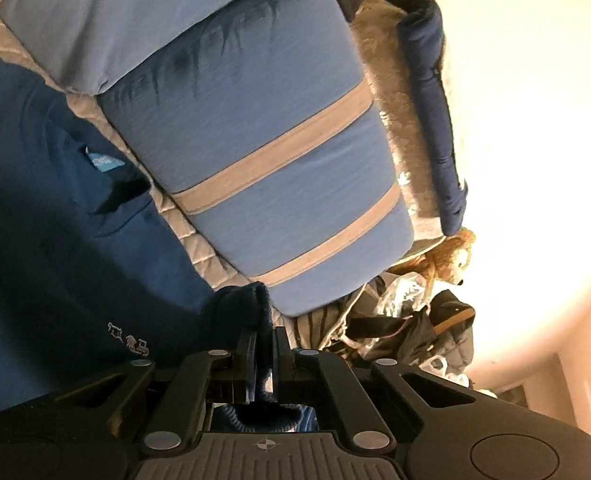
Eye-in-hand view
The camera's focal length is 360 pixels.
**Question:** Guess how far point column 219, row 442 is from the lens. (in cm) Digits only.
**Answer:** 5.8

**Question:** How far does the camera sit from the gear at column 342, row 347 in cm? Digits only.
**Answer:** not found

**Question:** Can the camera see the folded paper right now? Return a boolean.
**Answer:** false

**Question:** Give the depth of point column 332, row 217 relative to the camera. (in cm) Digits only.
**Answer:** 56.0

